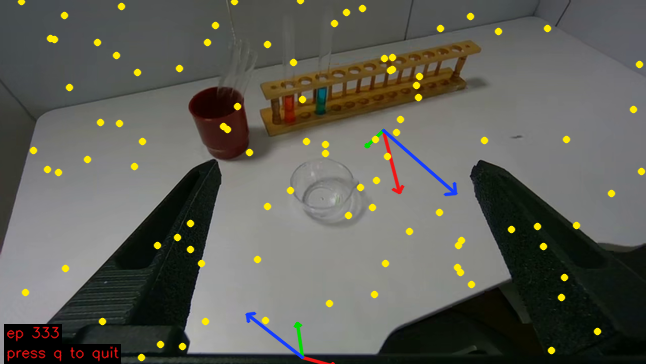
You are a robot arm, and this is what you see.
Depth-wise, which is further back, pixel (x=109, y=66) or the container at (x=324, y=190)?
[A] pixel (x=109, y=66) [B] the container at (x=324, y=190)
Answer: [A] pixel (x=109, y=66)
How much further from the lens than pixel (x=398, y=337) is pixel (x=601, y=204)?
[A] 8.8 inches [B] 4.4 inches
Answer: [B] 4.4 inches
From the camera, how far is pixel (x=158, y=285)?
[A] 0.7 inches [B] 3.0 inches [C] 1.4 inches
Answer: [B] 3.0 inches
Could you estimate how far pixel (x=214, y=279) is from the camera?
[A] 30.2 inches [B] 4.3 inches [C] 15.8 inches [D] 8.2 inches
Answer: [C] 15.8 inches
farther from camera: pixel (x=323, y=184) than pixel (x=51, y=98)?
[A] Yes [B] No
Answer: [B] No
